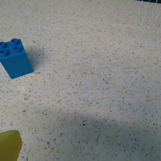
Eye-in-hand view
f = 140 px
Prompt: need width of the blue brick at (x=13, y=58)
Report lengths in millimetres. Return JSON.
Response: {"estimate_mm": 32}

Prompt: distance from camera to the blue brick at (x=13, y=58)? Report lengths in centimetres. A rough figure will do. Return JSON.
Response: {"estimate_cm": 18}

